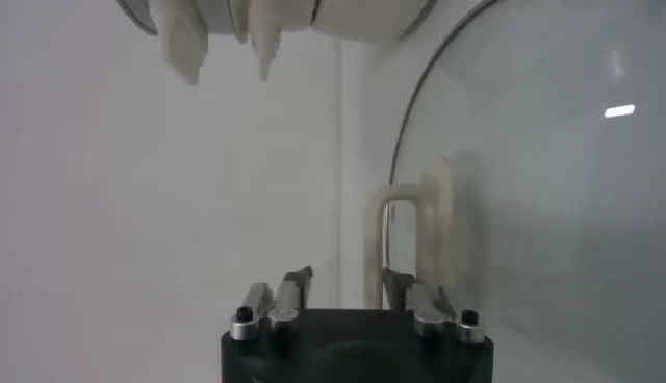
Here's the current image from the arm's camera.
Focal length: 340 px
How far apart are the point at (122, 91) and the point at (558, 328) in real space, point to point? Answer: 61.3cm.
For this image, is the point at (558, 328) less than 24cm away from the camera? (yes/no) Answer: Yes.
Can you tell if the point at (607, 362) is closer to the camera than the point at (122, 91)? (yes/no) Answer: Yes.
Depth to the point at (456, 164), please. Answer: 23.0cm.
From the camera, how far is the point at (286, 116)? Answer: 56.6cm.
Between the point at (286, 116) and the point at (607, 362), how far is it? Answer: 51.1cm.
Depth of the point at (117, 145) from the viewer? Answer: 53.2cm.
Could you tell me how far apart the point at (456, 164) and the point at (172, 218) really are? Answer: 46.9cm.
